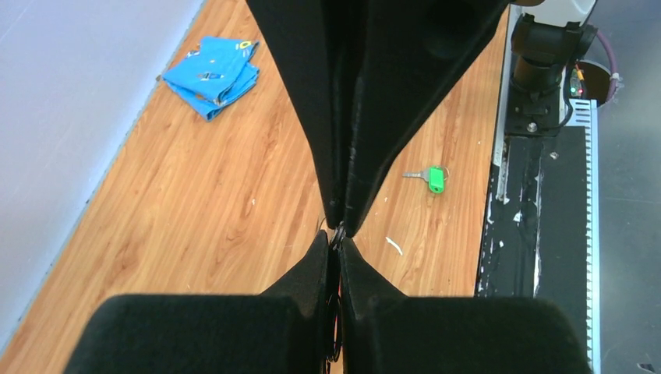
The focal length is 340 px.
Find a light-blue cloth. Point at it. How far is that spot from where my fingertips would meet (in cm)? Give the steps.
Where the fingertips would meet: pixel (334, 232), depth ≈ 14.9 cm
Light-blue cloth: pixel (214, 75), depth ≈ 68.8 cm
Ahead = object depth - fingertip depth = 68.8 - 14.9 = 53.9 cm
Right of the fingertips ≈ -24.9 cm
Down from the fingertips ≈ -25.4 cm
Distance = sqrt(ahead^2 + right^2 + down^2) = sqrt(53.9^2 + (-24.9)^2 + (-25.4)^2) = 64.6 cm
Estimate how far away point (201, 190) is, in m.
0.598
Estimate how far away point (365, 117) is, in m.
0.067
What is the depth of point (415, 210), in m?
0.486
